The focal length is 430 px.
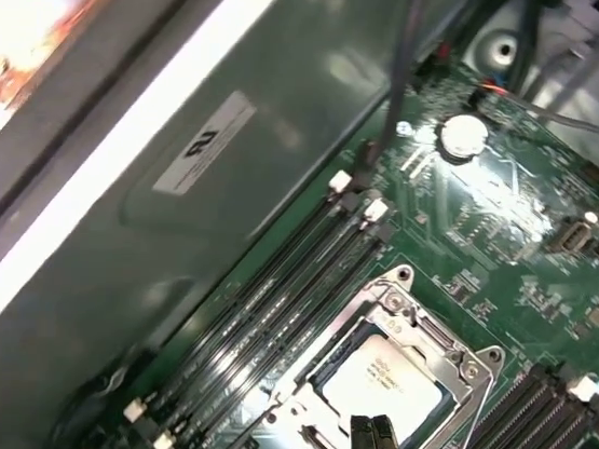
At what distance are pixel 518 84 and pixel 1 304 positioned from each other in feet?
0.751

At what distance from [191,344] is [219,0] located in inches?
7.01

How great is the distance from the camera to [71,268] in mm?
98

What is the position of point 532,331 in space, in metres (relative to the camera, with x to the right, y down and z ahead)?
(0.107, 0.049, 0.191)

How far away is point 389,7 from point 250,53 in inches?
2.60

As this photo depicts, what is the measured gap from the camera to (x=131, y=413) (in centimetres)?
19.4

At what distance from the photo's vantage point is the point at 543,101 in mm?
214

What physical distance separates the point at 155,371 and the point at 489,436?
160 millimetres

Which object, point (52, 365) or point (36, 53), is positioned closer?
point (52, 365)

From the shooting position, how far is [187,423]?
0.205 meters

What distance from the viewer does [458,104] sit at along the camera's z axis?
204mm

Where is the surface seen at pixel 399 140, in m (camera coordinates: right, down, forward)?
(0.048, -0.040, 0.206)

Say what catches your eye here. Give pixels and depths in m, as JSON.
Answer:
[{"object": "silver cpu cover", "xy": [463, 366], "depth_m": 0.188}]

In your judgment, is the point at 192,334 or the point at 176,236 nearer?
the point at 176,236

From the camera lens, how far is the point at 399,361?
0.190 metres

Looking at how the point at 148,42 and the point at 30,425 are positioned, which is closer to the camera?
the point at 148,42

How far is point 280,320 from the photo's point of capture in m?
0.205

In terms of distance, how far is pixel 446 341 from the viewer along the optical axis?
0.623 ft
